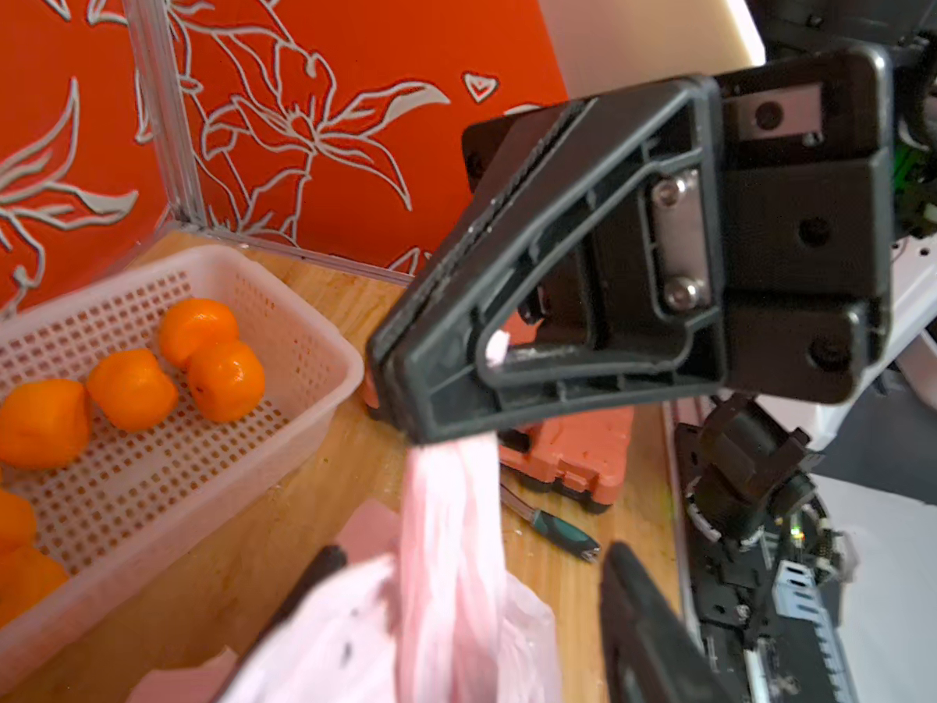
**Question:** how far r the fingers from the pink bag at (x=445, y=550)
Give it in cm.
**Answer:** approximately 0.9 centimetres

